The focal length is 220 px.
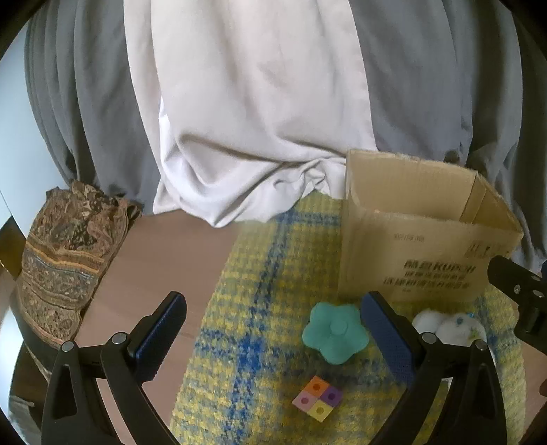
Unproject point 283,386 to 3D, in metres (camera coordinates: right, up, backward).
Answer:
(0.011, -0.182, -0.189)

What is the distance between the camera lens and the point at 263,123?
0.363 metres

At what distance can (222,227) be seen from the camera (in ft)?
1.402

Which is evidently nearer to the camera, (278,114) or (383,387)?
(383,387)

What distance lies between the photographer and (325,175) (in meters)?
0.453

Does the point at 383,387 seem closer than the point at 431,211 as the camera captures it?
Yes

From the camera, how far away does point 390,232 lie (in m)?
0.177

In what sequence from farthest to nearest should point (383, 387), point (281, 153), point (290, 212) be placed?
point (290, 212), point (281, 153), point (383, 387)

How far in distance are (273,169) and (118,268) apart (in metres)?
0.395

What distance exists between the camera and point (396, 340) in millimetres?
65

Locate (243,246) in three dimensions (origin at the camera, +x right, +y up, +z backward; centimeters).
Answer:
(-5.2, -4.2, -37.3)

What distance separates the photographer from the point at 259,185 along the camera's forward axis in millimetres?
419

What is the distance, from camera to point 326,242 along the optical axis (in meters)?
0.357

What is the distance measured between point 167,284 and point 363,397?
13.30 inches

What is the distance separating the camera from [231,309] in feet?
0.915

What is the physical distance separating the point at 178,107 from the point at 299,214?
0.295 metres

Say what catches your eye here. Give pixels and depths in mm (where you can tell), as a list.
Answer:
- folded patterned fabric (66, 249)
- four-colour block (318, 403): 156 mm
- white cloth (248, 116): 319 mm

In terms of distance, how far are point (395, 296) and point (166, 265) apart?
380mm
